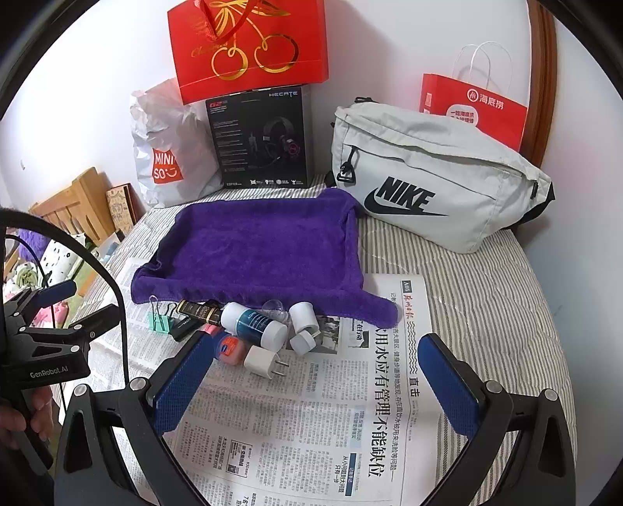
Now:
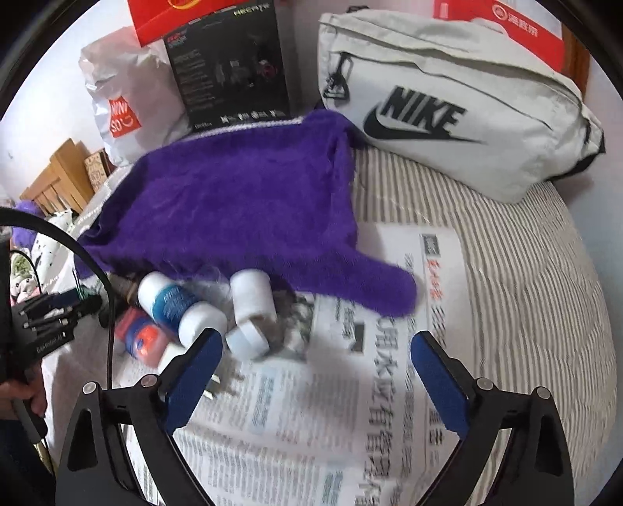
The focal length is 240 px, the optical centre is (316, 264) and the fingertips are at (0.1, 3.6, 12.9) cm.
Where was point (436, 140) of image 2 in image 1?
[414, 215]
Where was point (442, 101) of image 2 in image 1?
[419, 188]
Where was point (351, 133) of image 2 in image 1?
[356, 209]
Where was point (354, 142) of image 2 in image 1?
[358, 215]
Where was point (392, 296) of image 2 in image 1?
[384, 316]
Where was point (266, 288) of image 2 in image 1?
[313, 313]
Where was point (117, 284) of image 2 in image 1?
[191, 308]
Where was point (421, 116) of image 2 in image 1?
[404, 198]
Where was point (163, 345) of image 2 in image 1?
[242, 349]
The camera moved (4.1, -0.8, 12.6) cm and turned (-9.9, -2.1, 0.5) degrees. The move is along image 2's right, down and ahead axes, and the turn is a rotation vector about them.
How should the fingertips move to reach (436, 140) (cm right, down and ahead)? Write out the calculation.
In image 1: (414, 215)
Lens distortion: too large to triangulate
Depth by eye ~ 21.3 cm
Right of the camera ~ 13.0 cm
Down from the camera ~ -13.6 cm
From the fingertips = (right, down, depth) - fingertips = (13.0, -13.6, 21.3) - (0.1, 3.6, 12.9) = (12.9, -17.2, 8.4) cm
Would the fingertips close on that exact spot? no
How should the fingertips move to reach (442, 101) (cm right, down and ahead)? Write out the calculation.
In image 1: (419, 188)
Lens distortion: too large to triangulate
Depth by eye ~ 18.0 cm
Right of the camera ~ 12.9 cm
Down from the camera ~ -16.9 cm
From the fingertips = (right, down, depth) - fingertips = (12.9, -16.9, 18.0) - (0.1, 3.6, 12.9) = (12.8, -20.5, 5.1) cm
Would the fingertips close on that exact spot? no
